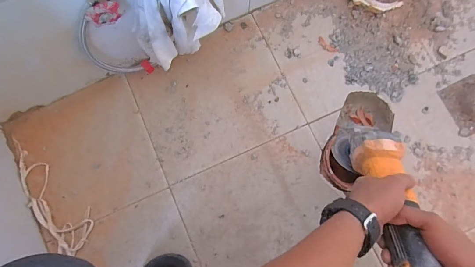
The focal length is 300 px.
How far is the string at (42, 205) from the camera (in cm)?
57.1
